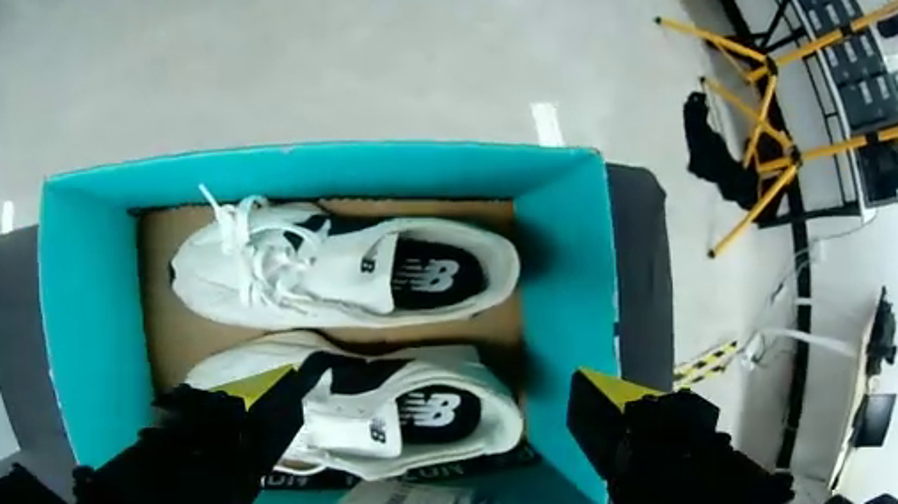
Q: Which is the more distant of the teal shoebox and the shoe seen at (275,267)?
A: The teal shoebox.
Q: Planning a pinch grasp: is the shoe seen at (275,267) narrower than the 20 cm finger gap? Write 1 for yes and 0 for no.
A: 1
